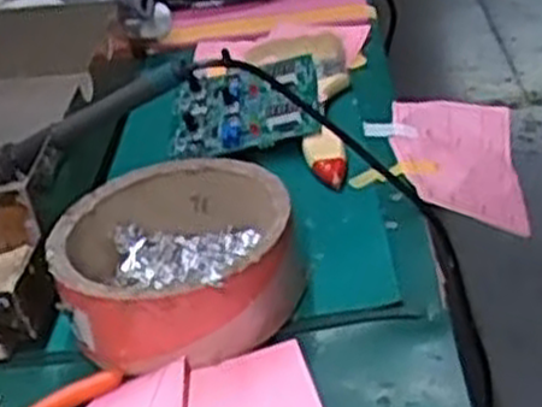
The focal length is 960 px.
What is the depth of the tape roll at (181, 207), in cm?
50.7
